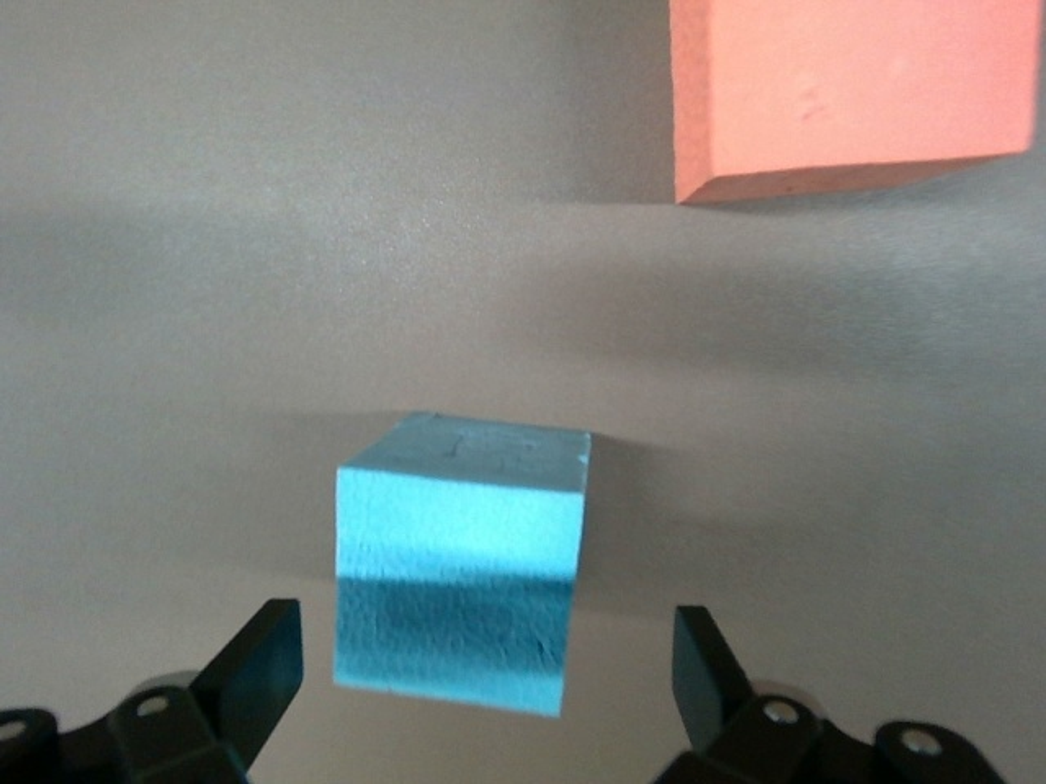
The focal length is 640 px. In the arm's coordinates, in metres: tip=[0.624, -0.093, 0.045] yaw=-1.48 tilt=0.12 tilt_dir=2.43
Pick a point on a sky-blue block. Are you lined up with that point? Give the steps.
Sky-blue block: at (460, 510)
Spot straight below the gripper: (488, 638)
Error right in the picture: about -0.004 m
Error up in the picture: about 0.038 m
Picture right, in the arm's axes = (cos(yaw), sin(yaw)) = (cos(-1.48), sin(-1.48)) = (0.091, -0.996)
Picture up, in the arm's axes = (-sin(yaw), cos(yaw)) = (0.996, 0.091)
Move = error right * picture right + error up * picture up = -0.004 * (0.091, -0.996) + 0.038 * (0.996, 0.091) = (0.037, 0.007) m
New position = tip + move = (0.624, -0.093) + (0.037, 0.007) = (0.661, -0.086) m
Distance to move = sqrt(0.037^2 + 0.007^2) = 0.038 m
Lined up (within 0.02 m)? 0.038 >= 0.02, so no
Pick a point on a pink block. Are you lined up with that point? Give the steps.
Pink block: at (804, 97)
Spot straight below the gripper: (488, 638)
Error right in the picture: about 0.069 m
Error up in the picture: about 0.126 m
Picture right, in the arm's axes = (cos(yaw), sin(yaw)) = (cos(-1.48), sin(-1.48)) = (0.091, -0.996)
Picture up, in the arm's axes = (-sin(yaw), cos(yaw)) = (0.996, 0.091)
Move = error right * picture right + error up * picture up = 0.069 * (0.091, -0.996) + 0.126 * (0.996, 0.091) = (0.132, -0.057) m
New position = tip + move = (0.624, -0.093) + (0.132, -0.057) = (0.756, -0.150) m
Distance to move = sqrt(0.132^2 + (-0.057)^2) = 0.144 m
Lined up (within 0.02 m)? 0.144 >= 0.02, so no
